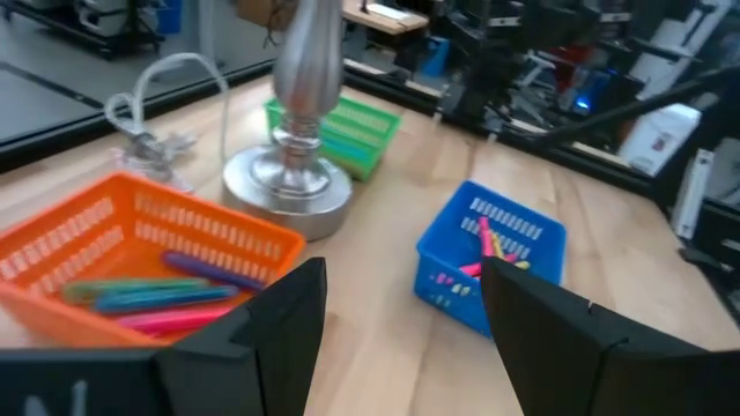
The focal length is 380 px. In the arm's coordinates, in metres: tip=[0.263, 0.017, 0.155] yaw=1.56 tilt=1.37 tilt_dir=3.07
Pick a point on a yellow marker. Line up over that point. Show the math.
Yellow marker: pixel (494, 236)
Where the gripper would land: below the picture
Gap right in the picture ≈ 0.158 m
Gap up in the picture ≈ 0.241 m
Picture right, in the arm's axes = (cos(yaw), sin(yaw)) = (cos(1.56), sin(1.56)) = (0.011, 1.000)
Picture up, in the arm's axes = (-sin(yaw), cos(yaw)) = (-1.000, 0.011)
Move = gap right × picture right + gap up × picture up = 0.158 × (0.011, 1.000) + 0.241 × (-1.000, 0.011) = (-0.239, 0.161) m
New position = tip + move = (0.263, 0.017) + (-0.239, 0.161) = (0.024, 0.178) m
Distance to move = √((-0.239)² + 0.161²) = 0.288 m
Lined up before the move (within 0.02 m)? 0.288 ≥ 0.02, so no
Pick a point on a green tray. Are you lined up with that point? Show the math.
Green tray: pixel (359, 128)
Where the gripper would land: below the picture
Gap right in the picture ≈ 0.001 m
Gap up in the picture ≈ 0.424 m
Picture right, in the arm's axes = (cos(yaw), sin(yaw)) = (cos(1.56), sin(1.56)) = (0.011, 1.000)
Picture up, in the arm's axes = (-sin(yaw), cos(yaw)) = (-1.000, 0.011)
Move = gap right × picture right + gap up × picture up = 0.001 × (0.011, 1.000) + 0.424 × (-1.000, 0.011) = (-0.424, 0.006) m
New position = tip + move = (0.263, 0.017) + (-0.424, 0.006) = (-0.161, 0.023) m
Distance to move = √((-0.424)² + 0.006²) = 0.424 m
Lined up (within 0.02 m)? 0.424 ≥ 0.02, so no
